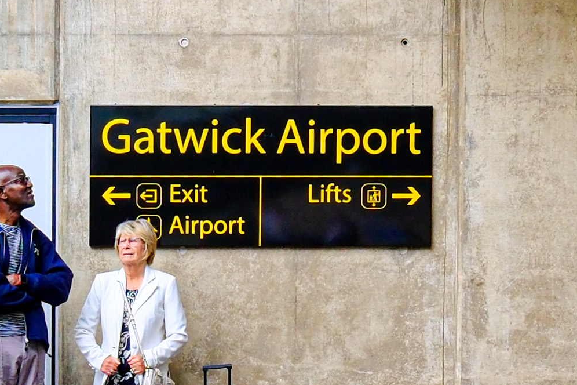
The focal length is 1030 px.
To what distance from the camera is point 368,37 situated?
6593 millimetres

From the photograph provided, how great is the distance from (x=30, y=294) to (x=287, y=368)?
1708 millimetres

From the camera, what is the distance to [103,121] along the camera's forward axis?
21.3 ft

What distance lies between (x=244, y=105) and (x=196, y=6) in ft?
2.32

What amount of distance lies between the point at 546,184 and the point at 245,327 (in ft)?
6.94

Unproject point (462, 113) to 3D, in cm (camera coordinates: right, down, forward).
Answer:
(110, -50, 652)

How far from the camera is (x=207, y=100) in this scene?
21.6 feet

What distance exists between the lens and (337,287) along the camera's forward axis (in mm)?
6601

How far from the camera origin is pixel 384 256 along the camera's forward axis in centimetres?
661

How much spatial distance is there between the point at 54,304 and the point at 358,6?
266 centimetres

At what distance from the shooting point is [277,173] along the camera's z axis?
6578 millimetres

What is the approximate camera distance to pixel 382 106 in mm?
6581

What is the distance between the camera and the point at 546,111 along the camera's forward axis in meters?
6.52

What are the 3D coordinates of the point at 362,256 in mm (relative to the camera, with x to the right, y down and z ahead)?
(479, 412, 6614)

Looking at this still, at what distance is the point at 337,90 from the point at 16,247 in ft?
7.28

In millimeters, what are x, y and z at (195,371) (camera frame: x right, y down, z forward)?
(-594, 1142, 6566)

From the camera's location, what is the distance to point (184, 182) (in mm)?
6549

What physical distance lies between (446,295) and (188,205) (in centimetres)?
176
